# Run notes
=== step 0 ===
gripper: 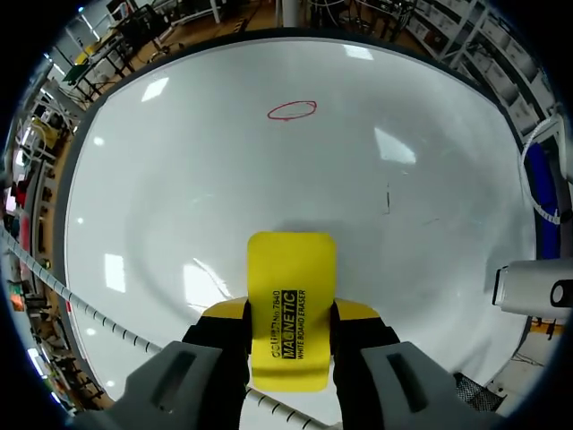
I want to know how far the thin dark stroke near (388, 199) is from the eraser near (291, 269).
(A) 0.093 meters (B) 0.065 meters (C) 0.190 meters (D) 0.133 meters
(A) 0.093 meters
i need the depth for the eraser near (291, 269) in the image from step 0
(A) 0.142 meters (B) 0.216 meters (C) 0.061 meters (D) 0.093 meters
(D) 0.093 meters
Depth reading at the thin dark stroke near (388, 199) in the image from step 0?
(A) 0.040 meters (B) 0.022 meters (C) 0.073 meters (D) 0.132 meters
(D) 0.132 meters
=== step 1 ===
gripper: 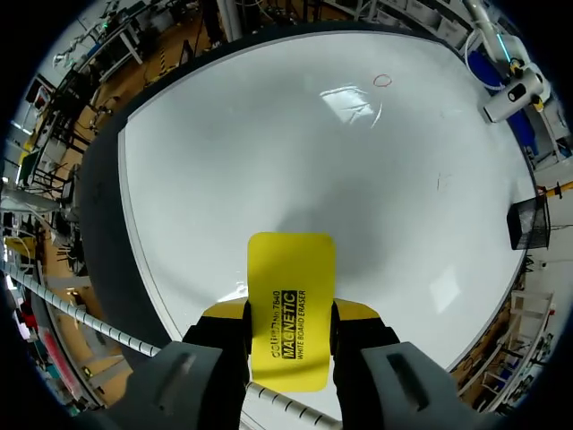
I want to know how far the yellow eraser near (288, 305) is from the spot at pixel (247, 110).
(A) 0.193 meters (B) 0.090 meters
(A) 0.193 meters
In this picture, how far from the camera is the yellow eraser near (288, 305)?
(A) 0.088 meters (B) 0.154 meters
(A) 0.088 meters
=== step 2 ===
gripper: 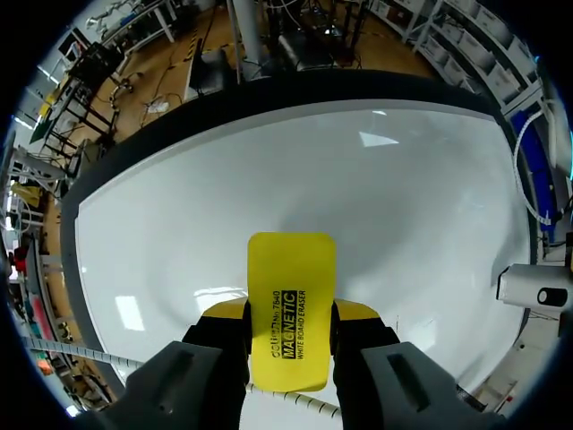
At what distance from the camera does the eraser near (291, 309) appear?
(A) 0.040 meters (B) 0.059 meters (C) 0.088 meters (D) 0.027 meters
(C) 0.088 meters
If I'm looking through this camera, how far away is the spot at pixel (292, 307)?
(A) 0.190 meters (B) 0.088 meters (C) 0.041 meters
(B) 0.088 meters
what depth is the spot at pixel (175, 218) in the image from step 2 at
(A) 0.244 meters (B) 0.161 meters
(B) 0.161 meters
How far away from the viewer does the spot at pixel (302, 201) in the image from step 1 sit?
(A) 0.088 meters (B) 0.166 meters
(B) 0.166 meters
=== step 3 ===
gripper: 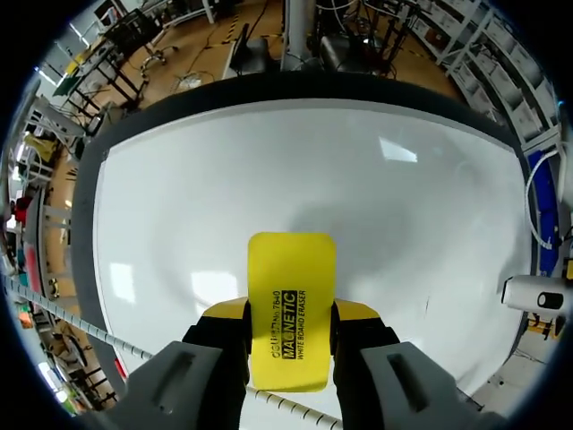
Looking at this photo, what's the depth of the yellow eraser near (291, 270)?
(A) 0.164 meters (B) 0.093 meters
(B) 0.093 meters
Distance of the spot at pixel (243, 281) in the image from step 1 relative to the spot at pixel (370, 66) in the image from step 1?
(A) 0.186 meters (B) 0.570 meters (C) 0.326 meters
(C) 0.326 meters
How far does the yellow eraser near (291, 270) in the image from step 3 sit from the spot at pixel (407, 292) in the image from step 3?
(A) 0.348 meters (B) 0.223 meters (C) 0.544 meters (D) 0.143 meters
(D) 0.143 meters
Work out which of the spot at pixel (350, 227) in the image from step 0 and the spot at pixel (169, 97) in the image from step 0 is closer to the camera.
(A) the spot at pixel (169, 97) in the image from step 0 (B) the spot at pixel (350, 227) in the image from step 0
(B) the spot at pixel (350, 227) in the image from step 0
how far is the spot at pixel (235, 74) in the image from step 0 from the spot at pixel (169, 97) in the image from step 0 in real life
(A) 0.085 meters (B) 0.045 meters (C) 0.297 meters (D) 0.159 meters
(A) 0.085 meters
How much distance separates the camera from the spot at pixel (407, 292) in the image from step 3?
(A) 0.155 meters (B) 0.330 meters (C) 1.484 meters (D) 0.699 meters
(A) 0.155 meters
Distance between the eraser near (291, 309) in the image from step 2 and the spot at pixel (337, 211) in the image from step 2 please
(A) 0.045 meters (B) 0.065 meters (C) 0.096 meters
(C) 0.096 meters
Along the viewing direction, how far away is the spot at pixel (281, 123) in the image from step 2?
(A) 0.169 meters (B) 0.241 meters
(A) 0.169 meters
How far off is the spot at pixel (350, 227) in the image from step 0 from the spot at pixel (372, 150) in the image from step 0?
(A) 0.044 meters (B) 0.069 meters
(B) 0.069 meters
